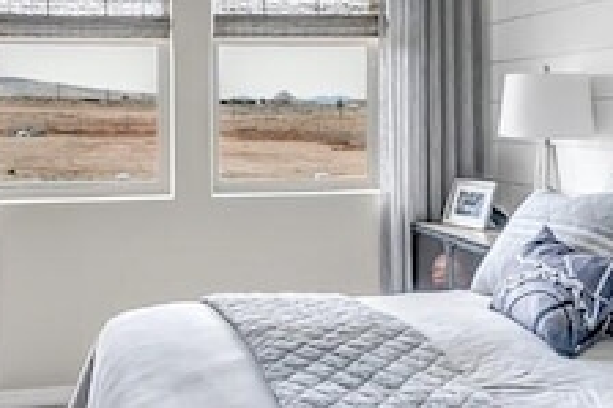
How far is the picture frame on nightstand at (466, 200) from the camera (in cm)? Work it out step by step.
Edges: (475, 179), (466, 228)
Actual size ≈ 23.0 cm
Size in the image = √((475 - 466)² + (228 - 179)²) = 50 px
Focal length ≈ 820 px
Distance from the camera = focal length · actual size / size in the image = 820 · 23.0 / 50 = 377.2 cm
